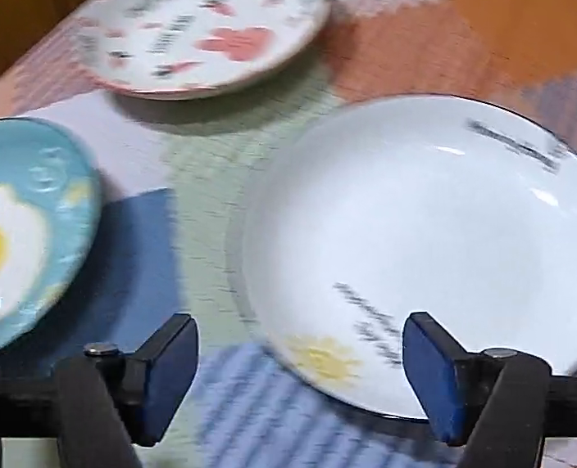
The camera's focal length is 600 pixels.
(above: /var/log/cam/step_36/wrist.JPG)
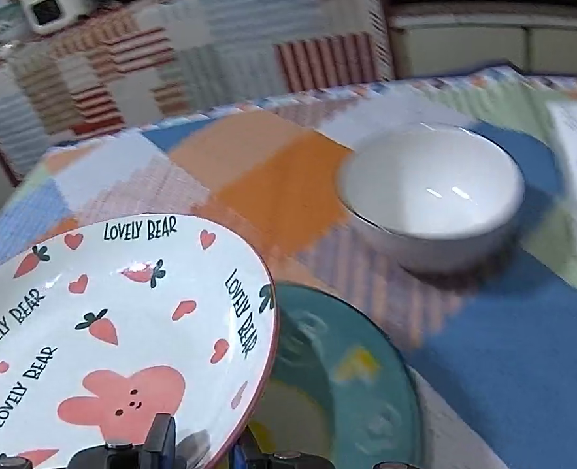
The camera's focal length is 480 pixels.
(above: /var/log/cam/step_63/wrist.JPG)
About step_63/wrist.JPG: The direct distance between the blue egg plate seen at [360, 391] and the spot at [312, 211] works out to 19.1 cm.
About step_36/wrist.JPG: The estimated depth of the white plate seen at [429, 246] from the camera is 31.9 cm.
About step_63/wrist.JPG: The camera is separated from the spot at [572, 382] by 23.4 cm.
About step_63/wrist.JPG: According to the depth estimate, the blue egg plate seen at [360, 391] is 22.8 cm from the camera.
